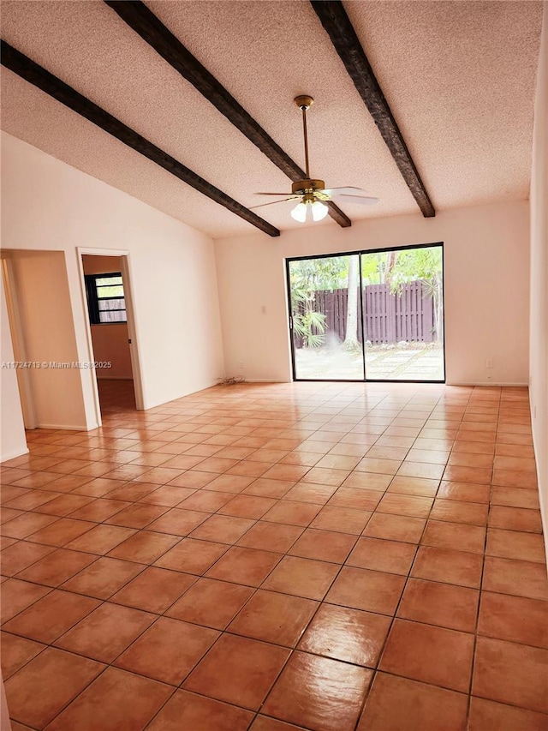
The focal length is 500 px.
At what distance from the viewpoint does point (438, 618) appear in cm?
202

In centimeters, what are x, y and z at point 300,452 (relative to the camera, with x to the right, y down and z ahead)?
(23, 74, 422)

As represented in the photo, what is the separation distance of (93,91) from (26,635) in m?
3.83

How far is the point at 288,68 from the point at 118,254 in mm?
3161

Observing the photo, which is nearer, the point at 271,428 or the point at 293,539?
the point at 293,539

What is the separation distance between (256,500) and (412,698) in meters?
1.76

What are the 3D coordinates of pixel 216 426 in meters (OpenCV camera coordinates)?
(-0.62, 0.65, 5.32)

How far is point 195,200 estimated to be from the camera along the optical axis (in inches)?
248

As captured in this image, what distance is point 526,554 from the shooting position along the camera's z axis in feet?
8.02

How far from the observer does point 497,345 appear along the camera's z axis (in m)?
6.46

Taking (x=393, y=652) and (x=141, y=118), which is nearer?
(x=393, y=652)

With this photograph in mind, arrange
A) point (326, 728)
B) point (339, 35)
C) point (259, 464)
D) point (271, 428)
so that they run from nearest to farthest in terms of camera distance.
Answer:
point (326, 728) < point (339, 35) < point (259, 464) < point (271, 428)

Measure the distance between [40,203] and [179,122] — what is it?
5.47ft

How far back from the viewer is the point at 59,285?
5.30m

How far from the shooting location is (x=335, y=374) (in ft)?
25.0

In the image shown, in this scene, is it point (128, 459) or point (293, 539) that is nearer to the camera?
point (293, 539)

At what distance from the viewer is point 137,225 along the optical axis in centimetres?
623

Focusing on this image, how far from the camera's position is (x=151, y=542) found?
281cm

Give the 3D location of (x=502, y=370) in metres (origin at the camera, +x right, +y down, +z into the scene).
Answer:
(2.99, 0.07, 6.50)

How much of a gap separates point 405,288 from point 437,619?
550cm

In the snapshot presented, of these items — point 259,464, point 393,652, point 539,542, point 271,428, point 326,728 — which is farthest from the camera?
point 271,428

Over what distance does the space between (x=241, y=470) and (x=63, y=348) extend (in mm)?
2758

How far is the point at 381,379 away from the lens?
7.32 meters
